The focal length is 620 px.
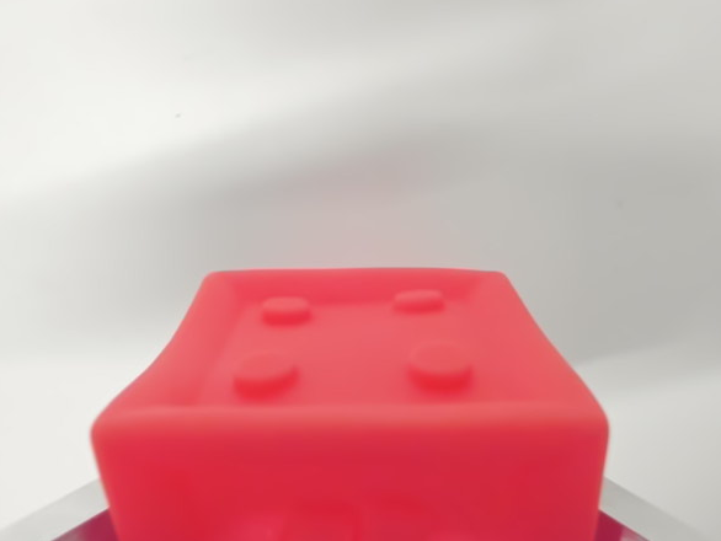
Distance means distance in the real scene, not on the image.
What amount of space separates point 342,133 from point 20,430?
0.124m

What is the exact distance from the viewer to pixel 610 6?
0.464ft

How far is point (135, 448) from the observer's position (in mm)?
68

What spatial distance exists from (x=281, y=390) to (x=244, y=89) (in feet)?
0.320

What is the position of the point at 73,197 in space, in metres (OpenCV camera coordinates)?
(-0.072, -0.018, 0.158)

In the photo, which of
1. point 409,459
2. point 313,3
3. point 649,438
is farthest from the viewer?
point 649,438

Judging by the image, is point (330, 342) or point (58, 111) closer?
point (330, 342)

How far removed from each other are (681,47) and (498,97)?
0.139 ft

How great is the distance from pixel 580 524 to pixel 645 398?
0.355 ft

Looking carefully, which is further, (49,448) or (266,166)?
(49,448)

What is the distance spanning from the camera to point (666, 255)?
158 mm

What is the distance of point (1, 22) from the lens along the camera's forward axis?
147mm

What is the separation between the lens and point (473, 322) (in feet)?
0.301

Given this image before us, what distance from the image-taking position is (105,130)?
0.503 feet

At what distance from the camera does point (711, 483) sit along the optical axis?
0.177 metres

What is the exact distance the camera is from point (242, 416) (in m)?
0.067

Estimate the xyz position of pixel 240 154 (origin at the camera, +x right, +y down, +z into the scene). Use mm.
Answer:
(-29, -29, 154)

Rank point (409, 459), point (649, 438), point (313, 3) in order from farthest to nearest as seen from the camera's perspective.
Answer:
point (649, 438), point (313, 3), point (409, 459)

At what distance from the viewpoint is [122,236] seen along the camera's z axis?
0.161 metres

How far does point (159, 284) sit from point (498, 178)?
9.1 centimetres

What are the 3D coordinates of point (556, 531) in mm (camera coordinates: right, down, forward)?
(23, 31, 74)

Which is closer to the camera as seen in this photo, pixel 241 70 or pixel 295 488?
pixel 295 488

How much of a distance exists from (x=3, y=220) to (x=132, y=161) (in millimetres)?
38
